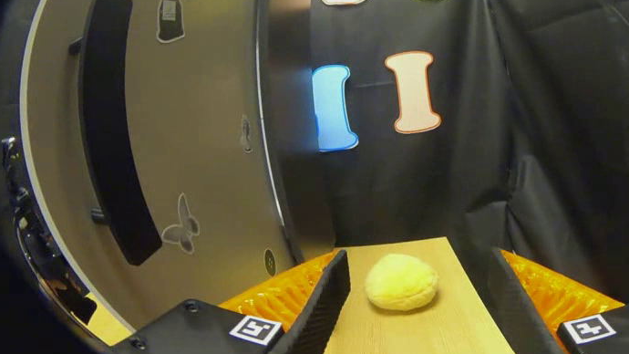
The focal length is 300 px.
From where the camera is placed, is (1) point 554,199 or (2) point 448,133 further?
(2) point 448,133

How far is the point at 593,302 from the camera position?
0.194 ft

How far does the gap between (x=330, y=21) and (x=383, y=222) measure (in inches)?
32.18

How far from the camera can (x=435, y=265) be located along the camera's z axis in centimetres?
73.4

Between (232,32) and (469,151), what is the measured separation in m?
0.863

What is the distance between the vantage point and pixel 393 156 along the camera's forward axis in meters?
0.951

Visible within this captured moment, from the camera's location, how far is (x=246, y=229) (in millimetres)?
347

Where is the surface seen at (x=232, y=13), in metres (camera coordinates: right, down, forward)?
(-0.125, -0.218, 0.307)

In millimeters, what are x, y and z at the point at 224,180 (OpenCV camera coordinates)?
(-102, 7, 315)

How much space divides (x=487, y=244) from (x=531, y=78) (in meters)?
0.676

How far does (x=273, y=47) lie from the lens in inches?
16.39

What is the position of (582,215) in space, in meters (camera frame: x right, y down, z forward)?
(0.643, 0.150, 0.494)

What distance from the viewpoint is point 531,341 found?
0.062 m

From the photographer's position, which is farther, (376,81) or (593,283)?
(376,81)

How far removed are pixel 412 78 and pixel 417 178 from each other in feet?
1.298

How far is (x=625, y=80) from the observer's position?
25.0 centimetres

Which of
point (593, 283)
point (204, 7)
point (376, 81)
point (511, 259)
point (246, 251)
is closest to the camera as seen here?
point (511, 259)

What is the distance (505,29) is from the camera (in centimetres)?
64.3

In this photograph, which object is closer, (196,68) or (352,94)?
(196,68)

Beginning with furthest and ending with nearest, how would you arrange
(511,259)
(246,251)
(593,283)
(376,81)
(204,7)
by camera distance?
1. (376,81)
2. (593,283)
3. (246,251)
4. (204,7)
5. (511,259)

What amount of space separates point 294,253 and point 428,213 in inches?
26.72

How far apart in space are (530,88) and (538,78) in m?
0.061

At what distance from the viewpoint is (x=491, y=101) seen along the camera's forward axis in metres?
0.788
